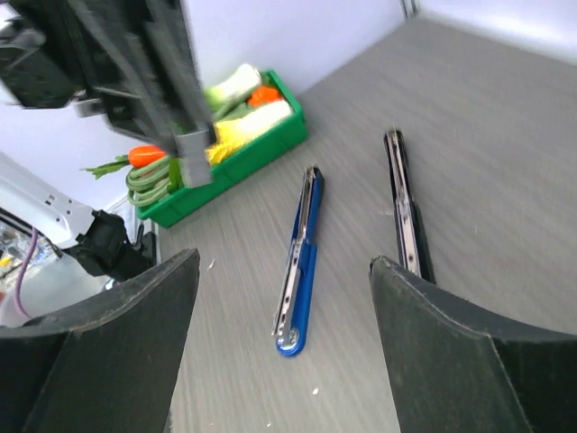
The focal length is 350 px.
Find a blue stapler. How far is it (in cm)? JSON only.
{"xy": [291, 317], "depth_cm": 42.1}
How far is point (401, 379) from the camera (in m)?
0.107
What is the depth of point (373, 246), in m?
0.453
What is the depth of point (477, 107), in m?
0.515
